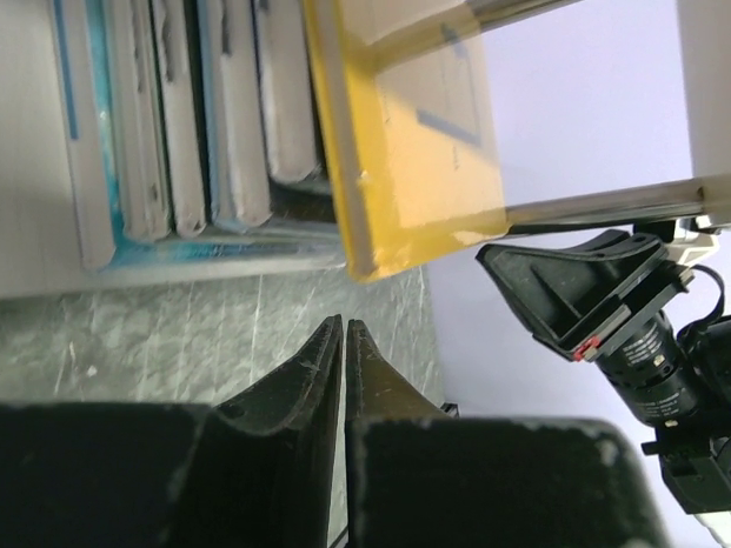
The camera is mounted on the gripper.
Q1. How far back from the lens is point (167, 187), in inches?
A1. 7.3 inches

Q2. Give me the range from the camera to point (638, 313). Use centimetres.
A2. 30.2 centimetres

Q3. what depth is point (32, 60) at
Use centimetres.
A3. 20.0 centimetres

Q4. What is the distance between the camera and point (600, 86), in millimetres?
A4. 643 millimetres

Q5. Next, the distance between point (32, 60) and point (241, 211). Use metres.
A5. 0.129 metres

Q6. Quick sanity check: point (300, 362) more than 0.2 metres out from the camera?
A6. nope

